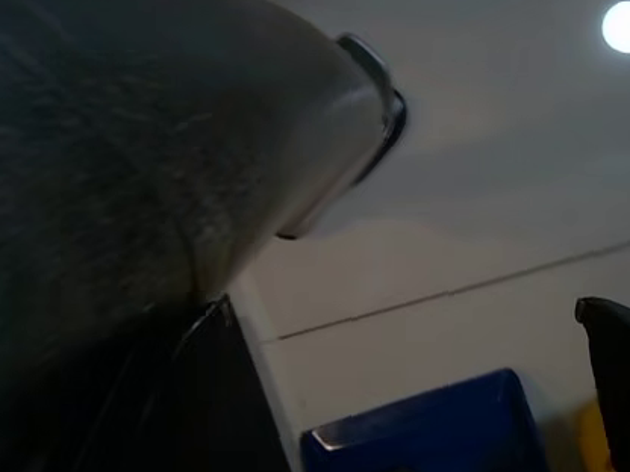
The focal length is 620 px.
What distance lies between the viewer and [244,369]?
0.740 m

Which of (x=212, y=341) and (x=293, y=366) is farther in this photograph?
(x=293, y=366)

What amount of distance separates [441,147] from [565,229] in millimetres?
162

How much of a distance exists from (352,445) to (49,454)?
2.264 ft

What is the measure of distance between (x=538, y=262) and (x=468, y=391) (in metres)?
0.167

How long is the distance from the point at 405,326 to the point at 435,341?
0.127ft

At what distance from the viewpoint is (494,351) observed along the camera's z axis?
2.244 feet

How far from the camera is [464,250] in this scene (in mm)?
670

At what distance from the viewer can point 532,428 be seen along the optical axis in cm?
65.1

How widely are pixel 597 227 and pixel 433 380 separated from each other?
0.251 m

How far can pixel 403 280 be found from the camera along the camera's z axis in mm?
689

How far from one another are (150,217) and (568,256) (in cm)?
63.1

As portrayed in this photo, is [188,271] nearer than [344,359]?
Yes

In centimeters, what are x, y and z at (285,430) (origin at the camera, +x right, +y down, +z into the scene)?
(-3.5, 23.5, 74.7)

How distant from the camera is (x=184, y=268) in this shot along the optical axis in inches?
4.12

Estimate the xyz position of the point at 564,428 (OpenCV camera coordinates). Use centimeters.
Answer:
(28.3, 22.0, 68.2)

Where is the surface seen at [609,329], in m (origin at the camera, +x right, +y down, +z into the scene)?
(0.051, 0.016, 0.103)

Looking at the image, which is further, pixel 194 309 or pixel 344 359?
pixel 344 359

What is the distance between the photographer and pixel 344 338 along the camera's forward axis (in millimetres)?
713

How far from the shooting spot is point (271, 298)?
0.720 metres

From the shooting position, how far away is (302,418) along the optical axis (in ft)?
2.428
